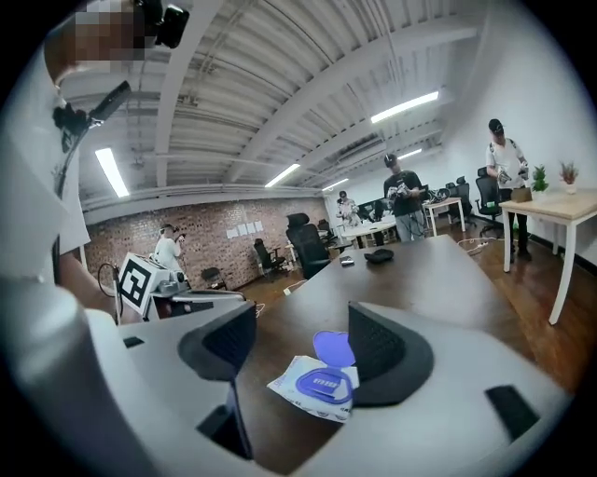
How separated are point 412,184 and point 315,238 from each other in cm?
135.1

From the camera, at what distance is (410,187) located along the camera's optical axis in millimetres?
1366

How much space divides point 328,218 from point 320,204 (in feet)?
2.18

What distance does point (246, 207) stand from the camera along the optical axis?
416.7 cm

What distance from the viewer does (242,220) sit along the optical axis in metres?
3.97

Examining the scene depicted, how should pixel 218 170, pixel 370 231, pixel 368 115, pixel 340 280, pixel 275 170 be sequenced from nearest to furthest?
pixel 340 280
pixel 370 231
pixel 368 115
pixel 218 170
pixel 275 170

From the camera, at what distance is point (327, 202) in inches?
214.80

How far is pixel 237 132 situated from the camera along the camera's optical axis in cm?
209.3

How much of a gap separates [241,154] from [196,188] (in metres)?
1.45

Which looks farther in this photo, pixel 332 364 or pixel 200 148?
pixel 200 148

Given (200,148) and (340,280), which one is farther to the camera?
(200,148)

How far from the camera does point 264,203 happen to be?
4.70 meters

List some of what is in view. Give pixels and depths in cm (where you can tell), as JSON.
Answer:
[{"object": "lid", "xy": [333, 347], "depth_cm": 29.6}, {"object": "pack", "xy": [317, 385]}]

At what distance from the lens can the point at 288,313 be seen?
1.683 ft

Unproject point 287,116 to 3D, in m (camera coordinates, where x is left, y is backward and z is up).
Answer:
(0.174, -1.769, 1.798)

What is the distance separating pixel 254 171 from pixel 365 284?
4101 mm

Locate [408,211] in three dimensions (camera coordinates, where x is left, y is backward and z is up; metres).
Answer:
(-1.268, -1.393, 0.280)

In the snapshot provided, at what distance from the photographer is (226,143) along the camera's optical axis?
7.480 ft
